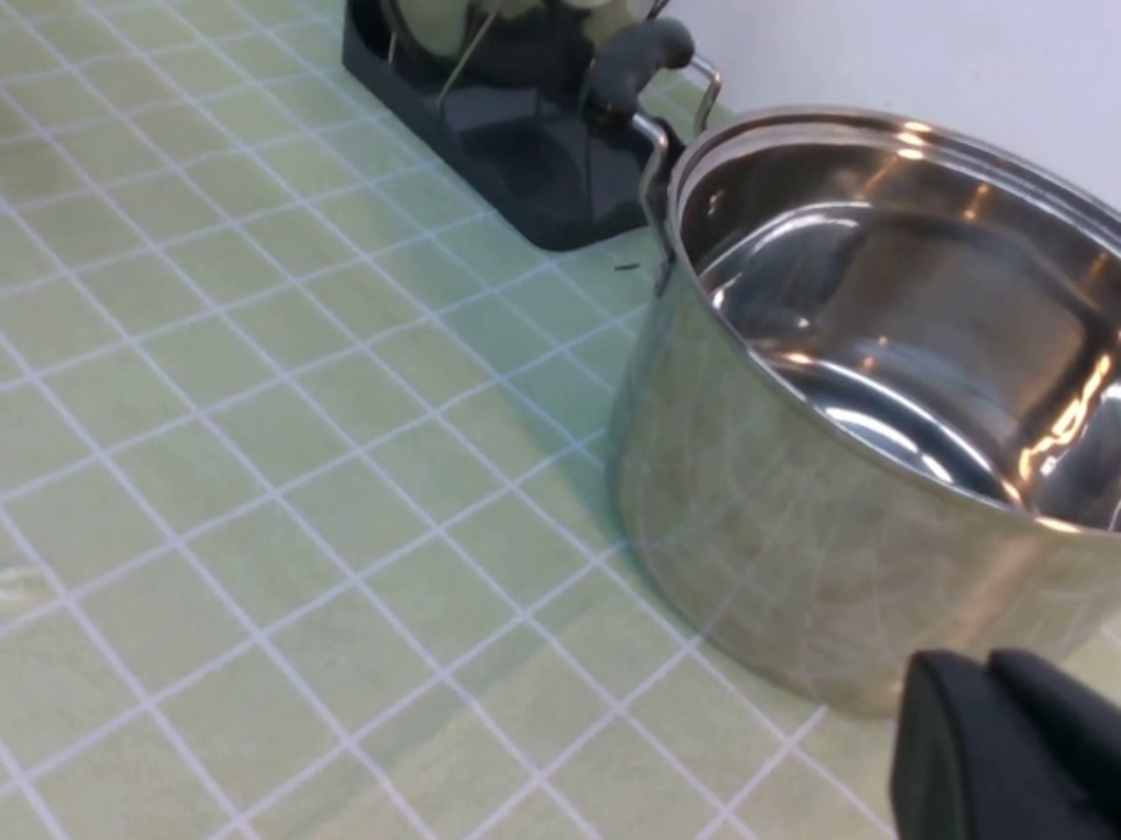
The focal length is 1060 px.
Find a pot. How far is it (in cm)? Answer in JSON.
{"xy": [866, 455], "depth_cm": 30.8}
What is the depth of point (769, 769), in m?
0.38
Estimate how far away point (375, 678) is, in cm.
36.3
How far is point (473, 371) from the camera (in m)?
0.47
